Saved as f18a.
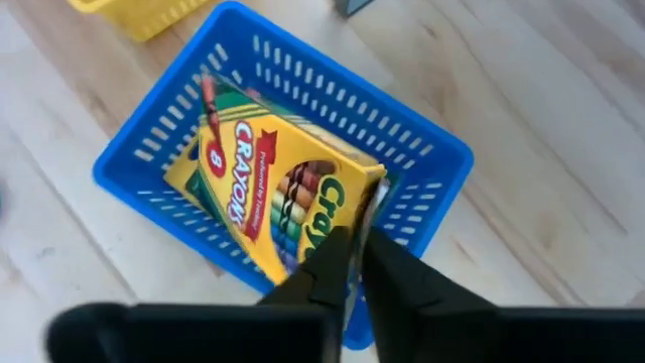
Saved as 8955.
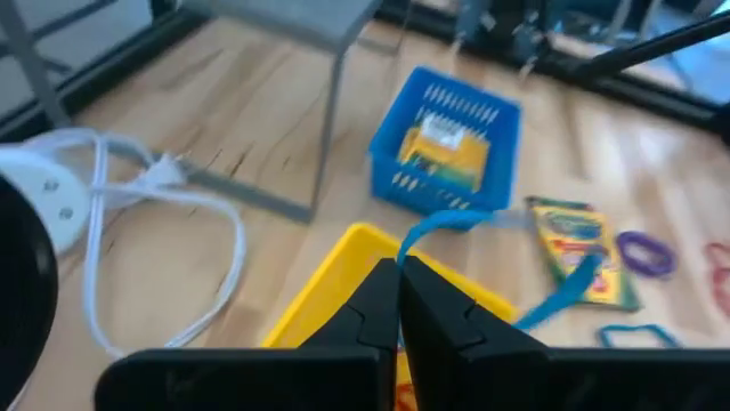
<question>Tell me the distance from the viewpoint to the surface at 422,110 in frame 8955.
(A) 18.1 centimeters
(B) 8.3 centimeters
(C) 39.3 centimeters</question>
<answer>(C)</answer>
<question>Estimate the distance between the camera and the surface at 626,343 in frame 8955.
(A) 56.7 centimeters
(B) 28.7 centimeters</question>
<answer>(B)</answer>
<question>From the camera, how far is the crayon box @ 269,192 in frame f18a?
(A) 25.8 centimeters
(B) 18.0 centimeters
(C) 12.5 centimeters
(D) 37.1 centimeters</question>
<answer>(C)</answer>
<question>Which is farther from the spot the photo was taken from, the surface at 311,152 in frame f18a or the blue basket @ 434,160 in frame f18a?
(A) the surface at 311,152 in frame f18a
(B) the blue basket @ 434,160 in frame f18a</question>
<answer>(B)</answer>
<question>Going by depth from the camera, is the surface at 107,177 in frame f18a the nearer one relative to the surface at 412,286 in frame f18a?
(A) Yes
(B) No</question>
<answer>(B)</answer>
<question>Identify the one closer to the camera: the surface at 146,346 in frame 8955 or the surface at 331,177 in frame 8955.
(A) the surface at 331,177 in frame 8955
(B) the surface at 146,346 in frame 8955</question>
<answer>(B)</answer>
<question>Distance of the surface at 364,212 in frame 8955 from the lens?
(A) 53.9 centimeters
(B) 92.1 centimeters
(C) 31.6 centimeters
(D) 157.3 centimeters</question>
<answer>(C)</answer>
